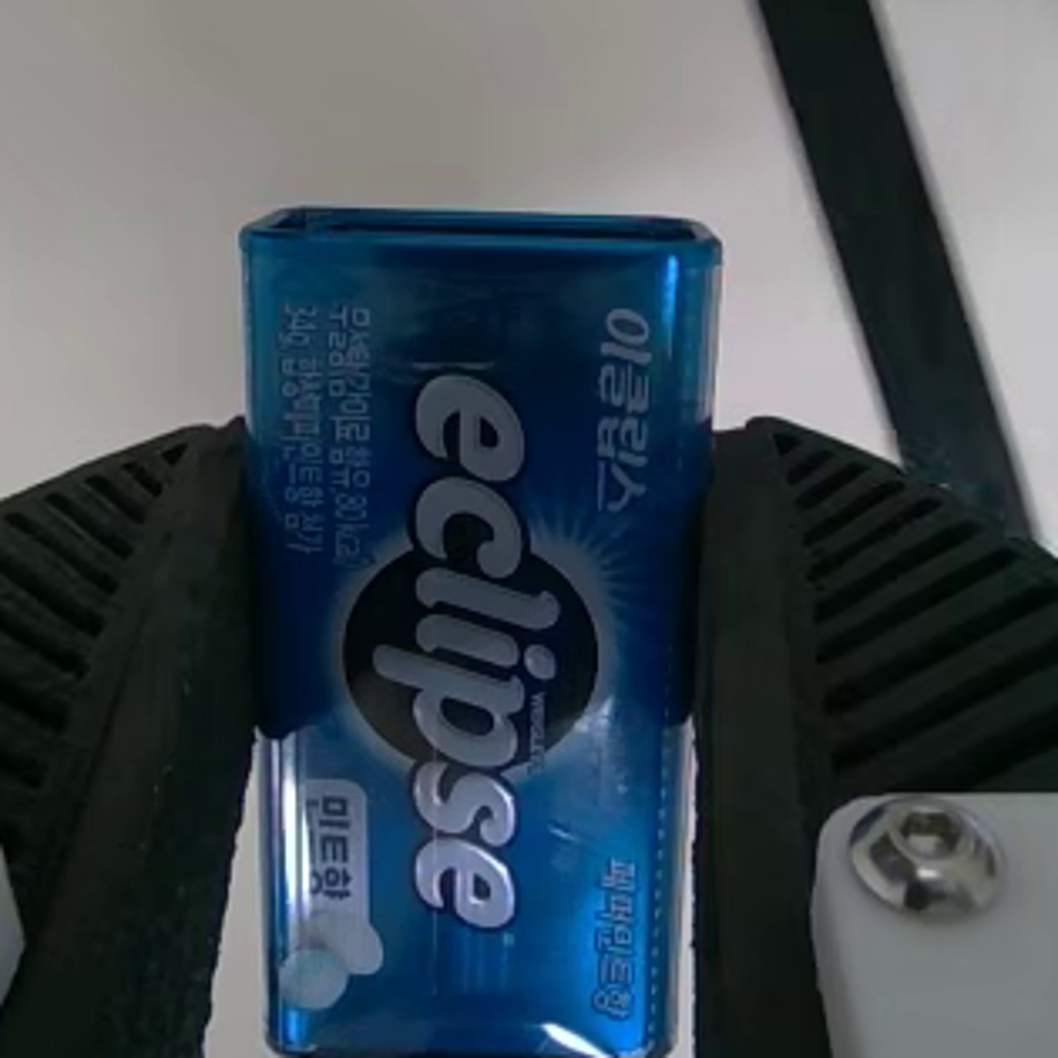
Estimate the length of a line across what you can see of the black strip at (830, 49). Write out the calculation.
Actual size ≈ 1.7 cm
Endpoints: (779, 66), (881, 34)
Apparent size = √((881 − 779)² + (66 − 34)²) = 107 px
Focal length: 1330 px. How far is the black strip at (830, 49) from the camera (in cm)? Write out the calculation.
Distance = focal length × actual size ÷ apparent size = 1330 × 1.7 ÷ 107 = 21.1 cm
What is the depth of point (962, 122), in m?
0.208
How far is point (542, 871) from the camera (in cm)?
11.0
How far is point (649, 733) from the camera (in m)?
0.109
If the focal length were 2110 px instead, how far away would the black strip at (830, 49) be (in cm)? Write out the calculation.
Distance = focal length × actual size ÷ apparent size = 2110 × 1.7 ÷ 107 = 33.5 cm
